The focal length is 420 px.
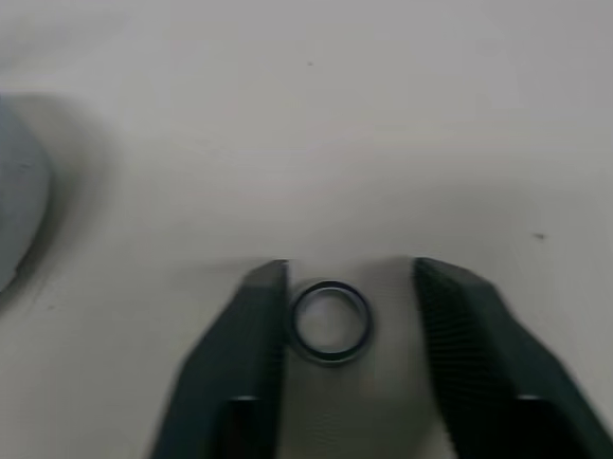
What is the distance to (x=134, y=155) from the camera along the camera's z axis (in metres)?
0.127

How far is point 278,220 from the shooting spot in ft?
0.369

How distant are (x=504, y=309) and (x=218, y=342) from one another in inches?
1.88

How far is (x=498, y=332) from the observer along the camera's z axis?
67 mm

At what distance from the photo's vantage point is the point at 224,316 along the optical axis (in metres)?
0.071

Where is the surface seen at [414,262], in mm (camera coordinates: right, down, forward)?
(26, 8, 102)

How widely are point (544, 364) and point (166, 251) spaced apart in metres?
0.087

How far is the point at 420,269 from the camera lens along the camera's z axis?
9.6cm

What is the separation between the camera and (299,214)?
0.113 meters

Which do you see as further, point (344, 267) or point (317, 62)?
point (317, 62)

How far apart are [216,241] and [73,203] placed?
0.149 feet

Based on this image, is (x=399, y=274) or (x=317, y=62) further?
(x=317, y=62)

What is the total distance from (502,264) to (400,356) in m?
0.035

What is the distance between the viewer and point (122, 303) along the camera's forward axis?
0.337 ft

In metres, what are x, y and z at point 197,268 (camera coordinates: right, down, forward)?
(-0.028, 0.010, 0.106)

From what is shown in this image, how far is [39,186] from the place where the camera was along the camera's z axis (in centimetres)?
10.6
